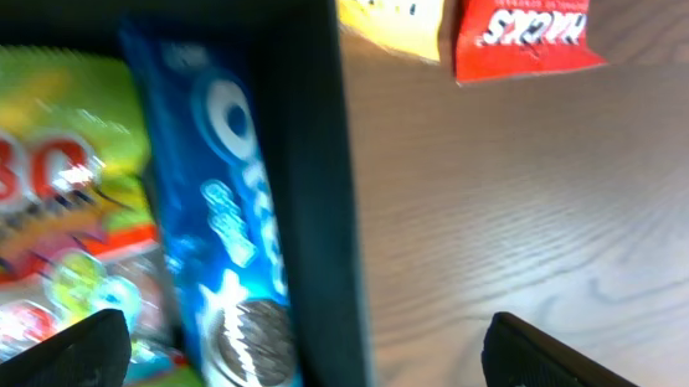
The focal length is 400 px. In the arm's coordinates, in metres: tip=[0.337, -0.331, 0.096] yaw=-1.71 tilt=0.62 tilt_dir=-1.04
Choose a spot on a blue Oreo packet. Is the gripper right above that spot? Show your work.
Blue Oreo packet: pixel (216, 216)
Spot straight below the gripper: (220, 268)
Error right in the image: about -0.002 m
Error up in the image: about 0.020 m
Image right, in the arm's axes = (cos(yaw), sin(yaw)) = (cos(-1.71), sin(-1.71)) = (-0.139, -0.990)
Image up, in the arm's axes = (-sin(yaw), cos(yaw)) = (0.990, -0.139)
Move = error right * image right + error up * image up = -0.002 * (-0.139, -0.990) + 0.020 * (0.990, -0.139) = (0.020, -0.001) m
Goal = tip + move = (0.337, -0.331) + (0.020, -0.001) = (0.357, -0.332) m
Length of the move = sqrt(0.020^2 + (-0.001)^2) = 0.02002 m
Lined up (within 0.02 m)? 0.02002 >= 0.02, so no
